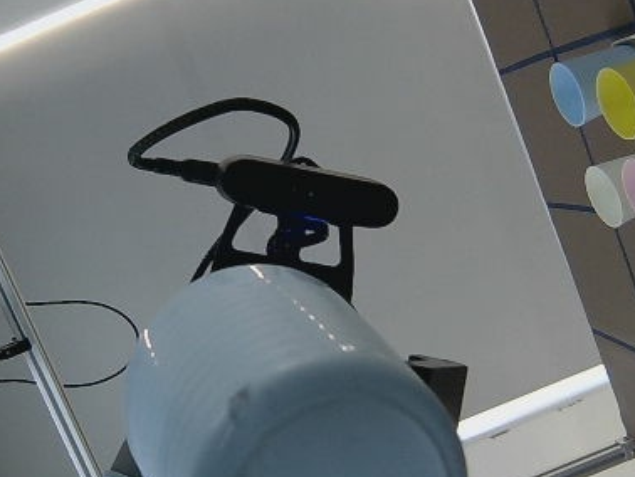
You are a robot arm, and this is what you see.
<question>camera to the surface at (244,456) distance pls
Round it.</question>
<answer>About 19 cm.</answer>
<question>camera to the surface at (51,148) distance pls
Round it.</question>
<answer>About 239 cm.</answer>
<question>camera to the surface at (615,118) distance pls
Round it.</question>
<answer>About 83 cm.</answer>
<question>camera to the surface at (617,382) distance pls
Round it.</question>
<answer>About 138 cm.</answer>
